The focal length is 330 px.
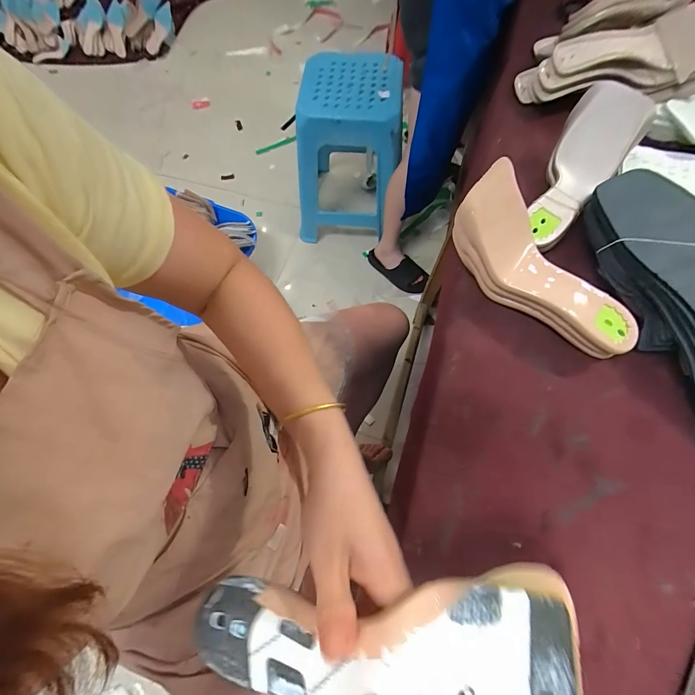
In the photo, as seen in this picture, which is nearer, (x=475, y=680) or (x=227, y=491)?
(x=475, y=680)

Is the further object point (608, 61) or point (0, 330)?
point (608, 61)

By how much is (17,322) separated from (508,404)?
0.400 m

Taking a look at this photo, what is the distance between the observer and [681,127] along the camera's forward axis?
1.593 ft

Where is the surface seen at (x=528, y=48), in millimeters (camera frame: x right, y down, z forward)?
(330, -545, 610)

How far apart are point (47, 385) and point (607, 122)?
62.7cm

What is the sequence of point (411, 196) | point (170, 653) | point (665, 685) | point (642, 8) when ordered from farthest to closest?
point (411, 196) → point (642, 8) → point (170, 653) → point (665, 685)

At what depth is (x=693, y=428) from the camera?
36.7cm

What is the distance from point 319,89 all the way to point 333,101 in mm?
56

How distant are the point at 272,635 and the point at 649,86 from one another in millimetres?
798

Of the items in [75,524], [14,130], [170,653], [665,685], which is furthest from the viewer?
[170,653]

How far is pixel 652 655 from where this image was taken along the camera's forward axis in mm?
293

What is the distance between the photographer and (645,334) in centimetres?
37.9

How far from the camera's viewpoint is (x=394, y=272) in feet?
3.958

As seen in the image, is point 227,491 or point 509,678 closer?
point 509,678

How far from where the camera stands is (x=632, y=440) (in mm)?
368

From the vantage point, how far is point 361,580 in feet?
0.678

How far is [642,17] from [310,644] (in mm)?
840

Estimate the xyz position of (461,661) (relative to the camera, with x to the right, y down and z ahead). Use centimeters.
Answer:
(5.9, 16.2, 17.3)

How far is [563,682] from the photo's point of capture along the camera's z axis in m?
0.180

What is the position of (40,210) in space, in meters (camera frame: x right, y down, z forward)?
(-0.136, -0.061, 0.149)

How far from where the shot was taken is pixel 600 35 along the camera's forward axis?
1.610ft

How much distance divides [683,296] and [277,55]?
6.339ft
